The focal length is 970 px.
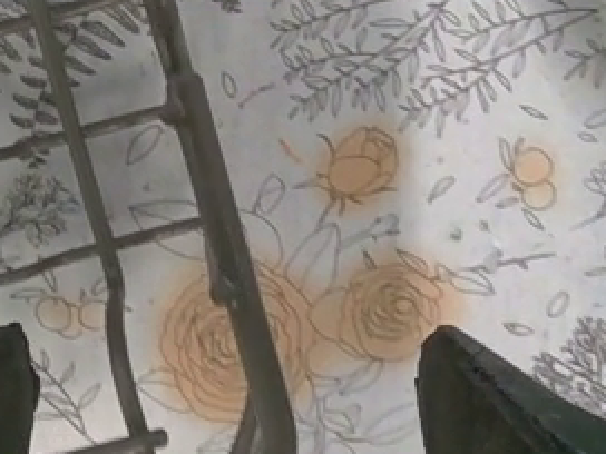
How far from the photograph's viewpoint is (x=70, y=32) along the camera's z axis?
235 millimetres

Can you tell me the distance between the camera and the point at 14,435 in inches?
5.40

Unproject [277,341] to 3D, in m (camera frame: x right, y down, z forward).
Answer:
(-0.007, 0.030, 0.253)

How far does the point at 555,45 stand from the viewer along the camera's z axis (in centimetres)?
25.0

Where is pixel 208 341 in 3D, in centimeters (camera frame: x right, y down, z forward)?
(-2.5, 3.0, 25.1)

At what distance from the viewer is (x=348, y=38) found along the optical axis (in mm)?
244

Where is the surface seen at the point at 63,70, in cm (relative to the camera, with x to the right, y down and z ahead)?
(-6.0, -3.9, 23.5)

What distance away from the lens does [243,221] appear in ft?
0.811

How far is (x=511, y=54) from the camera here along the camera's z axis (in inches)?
9.82

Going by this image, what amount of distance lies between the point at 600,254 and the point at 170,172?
11.5cm

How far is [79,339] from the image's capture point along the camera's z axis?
0.247 m

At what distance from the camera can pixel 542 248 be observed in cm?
25.8

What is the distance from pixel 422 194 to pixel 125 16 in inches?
3.45

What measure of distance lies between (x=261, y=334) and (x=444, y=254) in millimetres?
52

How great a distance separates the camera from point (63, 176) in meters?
0.240
